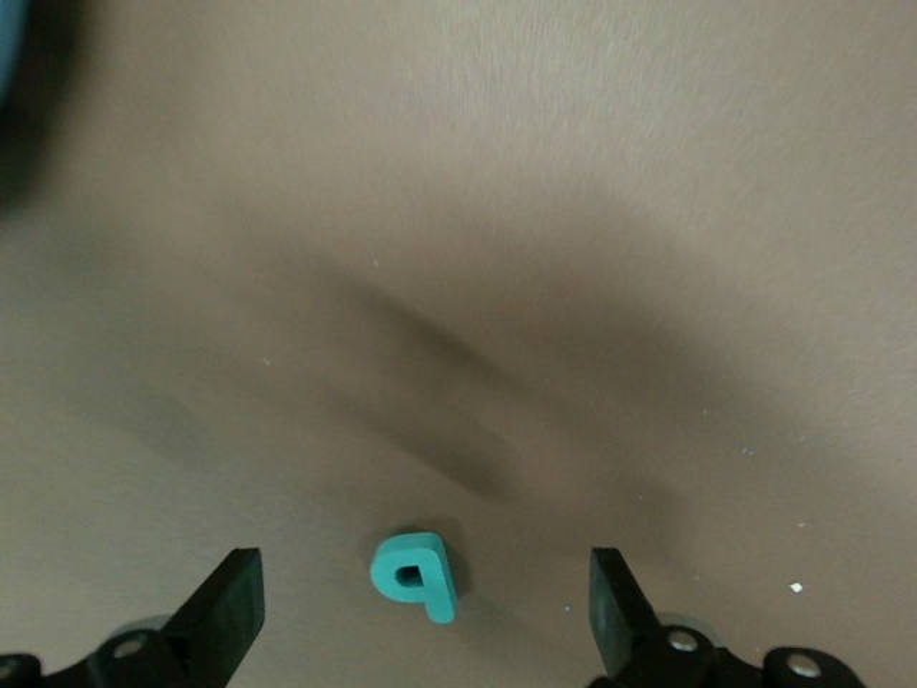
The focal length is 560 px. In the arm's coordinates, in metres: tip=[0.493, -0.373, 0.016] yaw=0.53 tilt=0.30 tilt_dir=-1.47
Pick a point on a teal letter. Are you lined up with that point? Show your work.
Teal letter: at (409, 572)
Spot straight below the gripper: (439, 515)
Offset right in the picture ~ -0.011 m
Offset up in the picture ~ -0.023 m
Picture right, in the arm's axes = (cos(yaw), sin(yaw)) = (cos(0.53), sin(0.53)) = (0.863, 0.506)
Picture up, in the arm's axes = (-sin(yaw), cos(yaw)) = (-0.506, 0.863)
Move = offset right * picture right + offset up * picture up = -0.011 * (0.863, 0.506) + (-0.023) * (-0.506, 0.863) = (0.002, -0.025) m
New position = tip + move = (0.493, -0.373) + (0.002, -0.025) = (0.495, -0.398) m
Distance to move = sqrt(0.002**2 + (-0.025)**2) = 0.025 m
Lined up (within 0.02 m)? 0.025 >= 0.02, so no
